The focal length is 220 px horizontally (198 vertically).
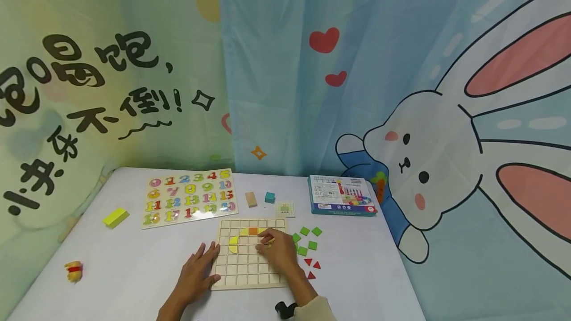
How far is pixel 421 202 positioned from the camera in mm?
622

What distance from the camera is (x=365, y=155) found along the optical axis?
0.819 meters

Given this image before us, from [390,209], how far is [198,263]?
627mm

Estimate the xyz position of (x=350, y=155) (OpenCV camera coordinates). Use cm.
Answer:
(28.2, -2.1, 85.5)

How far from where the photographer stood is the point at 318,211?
75.0 centimetres

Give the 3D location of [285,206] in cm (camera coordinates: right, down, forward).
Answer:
(2.7, 17.9, 76.8)

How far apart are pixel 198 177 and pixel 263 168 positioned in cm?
24.9

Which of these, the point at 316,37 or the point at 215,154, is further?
the point at 215,154

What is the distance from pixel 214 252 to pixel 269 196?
0.852ft

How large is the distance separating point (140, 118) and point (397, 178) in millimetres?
877

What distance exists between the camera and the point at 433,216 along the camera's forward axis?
0.577m

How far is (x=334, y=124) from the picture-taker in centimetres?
74.2

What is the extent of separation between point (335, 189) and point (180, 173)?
57.1 cm

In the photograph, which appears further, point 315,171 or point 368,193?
point 315,171

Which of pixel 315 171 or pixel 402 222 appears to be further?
pixel 315 171

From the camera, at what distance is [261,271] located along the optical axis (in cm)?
60.8

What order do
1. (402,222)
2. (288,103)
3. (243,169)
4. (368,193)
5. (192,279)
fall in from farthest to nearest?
(243,169), (368,193), (402,222), (288,103), (192,279)

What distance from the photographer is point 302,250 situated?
0.660 m

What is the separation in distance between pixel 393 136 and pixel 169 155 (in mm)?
827

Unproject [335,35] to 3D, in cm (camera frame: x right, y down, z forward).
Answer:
(14.2, -34.3, 54.1)

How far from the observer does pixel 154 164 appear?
0.871 metres

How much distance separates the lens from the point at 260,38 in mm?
511

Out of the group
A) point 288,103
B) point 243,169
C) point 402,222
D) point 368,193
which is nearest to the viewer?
point 288,103
